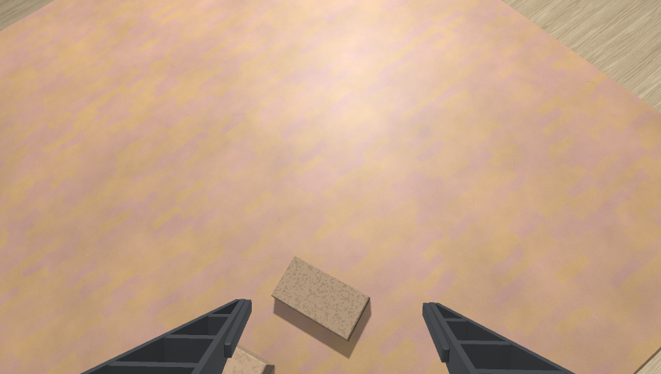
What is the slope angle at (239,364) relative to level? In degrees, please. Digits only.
0
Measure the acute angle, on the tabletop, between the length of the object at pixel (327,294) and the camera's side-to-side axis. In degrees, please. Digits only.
30
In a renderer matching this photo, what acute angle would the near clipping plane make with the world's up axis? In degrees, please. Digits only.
65
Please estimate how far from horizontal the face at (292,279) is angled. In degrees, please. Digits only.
0
